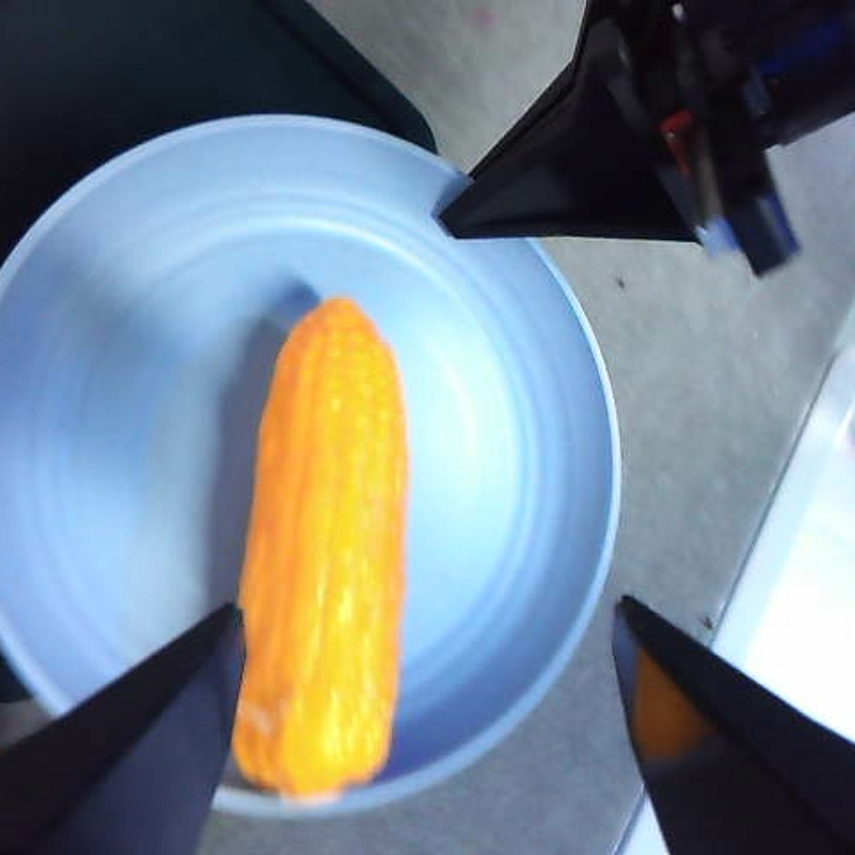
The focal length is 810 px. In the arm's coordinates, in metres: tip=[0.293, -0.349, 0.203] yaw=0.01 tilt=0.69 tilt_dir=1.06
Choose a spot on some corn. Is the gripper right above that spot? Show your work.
Corn: at (321, 570)
Where the gripper would land: (294, 621)
Error right in the picture: about 0.006 m
Error up in the picture: about 0.013 m
Picture right, in the arm's axes = (cos(yaw), sin(yaw)) = (cos(0.01), sin(0.01)) = (1.000, 0.010)
Picture up, in the arm's axes = (-sin(yaw), cos(yaw)) = (-0.010, 1.000)
Move = error right * picture right + error up * picture up = 0.006 * (1.000, 0.010) + 0.013 * (-0.010, 1.000) = (0.006, 0.013) m
Target = tip + move = (0.293, -0.349) + (0.006, 0.013) = (0.299, -0.336) m
Distance to move = sqrt(0.006^2 + 0.013^2) = 0.014 m
Lined up (within 0.02 m)? 0.014 < 0.02, so yes
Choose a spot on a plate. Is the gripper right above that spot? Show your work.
Plate: at (98, 357)
Where the gripper would land: (294, 621)
Error right in the picture: about -0.053 m
Error up in the picture: about 0.080 m
Picture right, in the arm's axes = (cos(yaw), sin(yaw)) = (cos(0.01), sin(0.01)) = (1.000, 0.010)
Picture up, in the arm's axes = (-sin(yaw), cos(yaw)) = (-0.010, 1.000)
Move = error right * picture right + error up * picture up = -0.053 * (1.000, 0.010) + 0.080 * (-0.010, 1.000) = (-0.054, 0.079) m
Target = tip + move = (0.293, -0.349) + (-0.054, 0.079) = (0.239, -0.270) m
Distance to move = sqrt((-0.054)^2 + 0.079^2) = 0.096 m
Lined up (within 0.02 m)? 0.096 >= 0.02, so no
